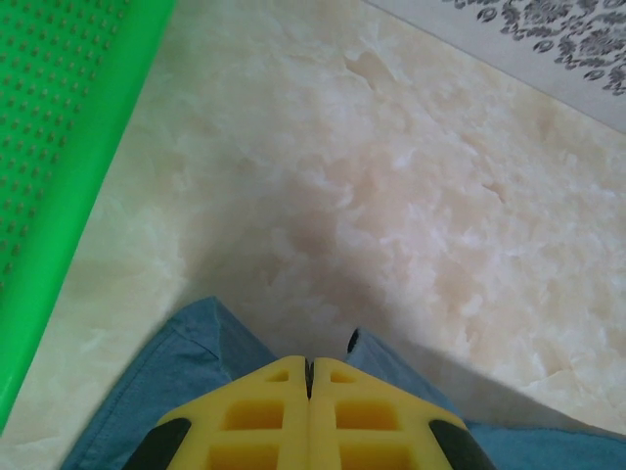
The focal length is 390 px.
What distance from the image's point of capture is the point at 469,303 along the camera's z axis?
326 mm

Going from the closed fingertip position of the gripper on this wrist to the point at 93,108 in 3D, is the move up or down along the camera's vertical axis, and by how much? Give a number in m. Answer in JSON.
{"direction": "up", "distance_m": 0.089}

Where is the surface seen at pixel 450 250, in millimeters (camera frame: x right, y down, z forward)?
(121, 10, 324)

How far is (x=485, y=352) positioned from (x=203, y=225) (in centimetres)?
25.6

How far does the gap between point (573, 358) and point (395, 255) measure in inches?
8.33

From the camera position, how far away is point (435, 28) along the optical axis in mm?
326

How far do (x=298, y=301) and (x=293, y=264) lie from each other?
2.7 centimetres

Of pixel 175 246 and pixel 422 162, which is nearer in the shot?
pixel 175 246

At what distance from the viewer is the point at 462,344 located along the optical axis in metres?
0.321

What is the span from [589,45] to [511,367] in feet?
0.900

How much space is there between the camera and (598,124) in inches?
15.39

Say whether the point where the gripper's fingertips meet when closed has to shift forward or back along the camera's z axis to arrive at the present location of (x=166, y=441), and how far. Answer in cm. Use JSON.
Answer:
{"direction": "back", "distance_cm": 3.5}

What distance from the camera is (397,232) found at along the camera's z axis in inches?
12.19

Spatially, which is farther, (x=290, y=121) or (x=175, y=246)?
(x=290, y=121)

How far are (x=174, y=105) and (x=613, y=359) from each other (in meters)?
0.458

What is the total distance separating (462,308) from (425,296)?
37mm

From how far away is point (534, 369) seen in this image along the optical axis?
1.123 ft

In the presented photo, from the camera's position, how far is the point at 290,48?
0.962 feet

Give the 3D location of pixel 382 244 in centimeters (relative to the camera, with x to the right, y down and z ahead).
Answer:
(6.0, 0.5, 30.5)

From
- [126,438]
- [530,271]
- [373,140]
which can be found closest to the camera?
[126,438]

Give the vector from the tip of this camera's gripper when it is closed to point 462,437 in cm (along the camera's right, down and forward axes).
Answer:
(2.4, -0.3, -3.4)

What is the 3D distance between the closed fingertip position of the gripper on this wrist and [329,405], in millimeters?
22

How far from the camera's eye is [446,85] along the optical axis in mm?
335

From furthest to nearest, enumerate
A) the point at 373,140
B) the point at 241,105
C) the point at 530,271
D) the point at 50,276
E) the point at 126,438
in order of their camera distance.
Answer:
the point at 530,271
the point at 373,140
the point at 241,105
the point at 126,438
the point at 50,276

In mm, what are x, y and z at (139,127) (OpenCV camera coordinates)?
(-112, -74, 256)

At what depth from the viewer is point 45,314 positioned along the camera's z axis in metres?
0.153

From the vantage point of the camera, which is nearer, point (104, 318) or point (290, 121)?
point (104, 318)
